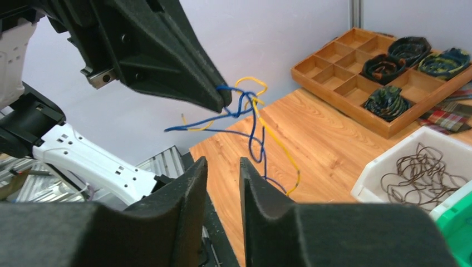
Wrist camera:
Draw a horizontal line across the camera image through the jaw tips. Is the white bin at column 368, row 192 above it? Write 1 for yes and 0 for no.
0
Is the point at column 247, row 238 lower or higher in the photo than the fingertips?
lower
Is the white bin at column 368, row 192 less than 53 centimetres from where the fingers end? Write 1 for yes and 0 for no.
1
